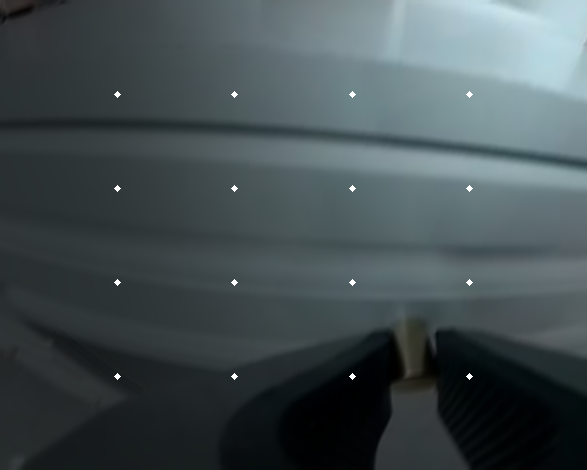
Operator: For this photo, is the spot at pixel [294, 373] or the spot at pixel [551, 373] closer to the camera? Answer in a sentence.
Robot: From the camera's viewpoint, the closer of the spot at pixel [294, 373] and the spot at pixel [551, 373] is the spot at pixel [551, 373].
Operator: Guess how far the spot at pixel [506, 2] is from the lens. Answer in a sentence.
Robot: From where the picture was taken, the spot at pixel [506, 2] is about 35.8 centimetres away.
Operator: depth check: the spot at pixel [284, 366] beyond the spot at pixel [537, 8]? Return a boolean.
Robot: false
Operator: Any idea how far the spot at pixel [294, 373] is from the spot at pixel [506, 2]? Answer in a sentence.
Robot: A straight line from the spot at pixel [294, 373] to the spot at pixel [506, 2] would be 68.5 centimetres long.
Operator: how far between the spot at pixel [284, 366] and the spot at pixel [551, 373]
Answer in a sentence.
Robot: The distance separating the spot at pixel [284, 366] and the spot at pixel [551, 373] is roughly 7.7 centimetres.
